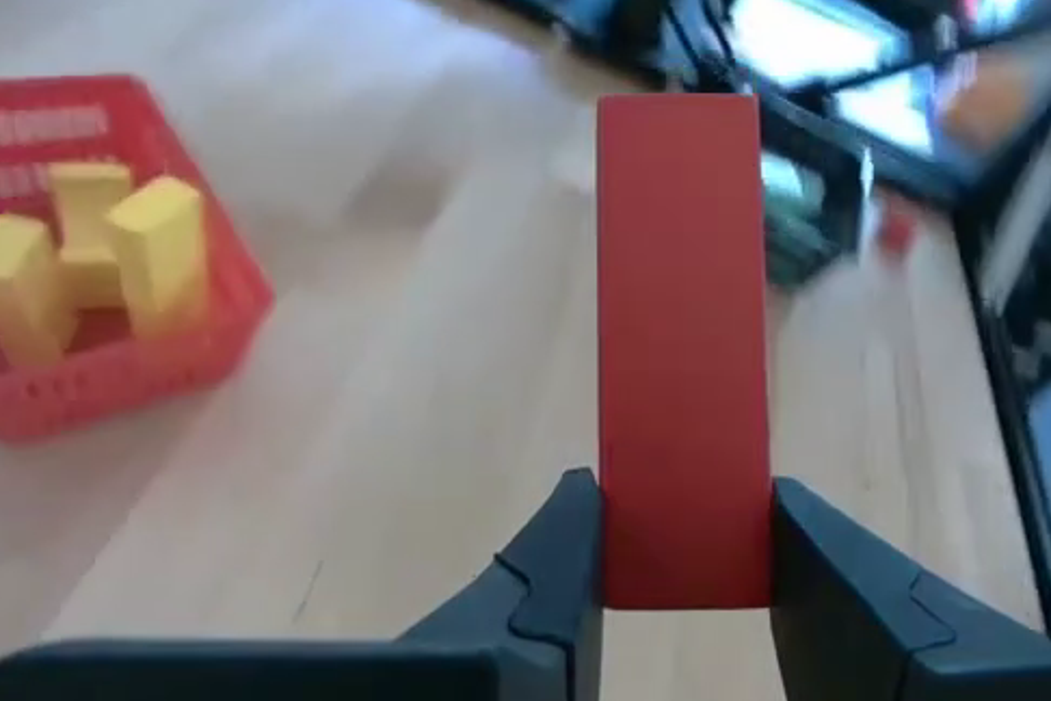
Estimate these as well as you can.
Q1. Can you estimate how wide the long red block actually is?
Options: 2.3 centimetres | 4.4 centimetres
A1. 2.3 centimetres

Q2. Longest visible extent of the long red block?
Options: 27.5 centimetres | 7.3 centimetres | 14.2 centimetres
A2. 7.3 centimetres

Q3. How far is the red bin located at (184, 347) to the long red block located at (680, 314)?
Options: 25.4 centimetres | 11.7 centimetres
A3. 25.4 centimetres

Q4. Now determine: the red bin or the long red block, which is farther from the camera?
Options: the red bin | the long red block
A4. the red bin

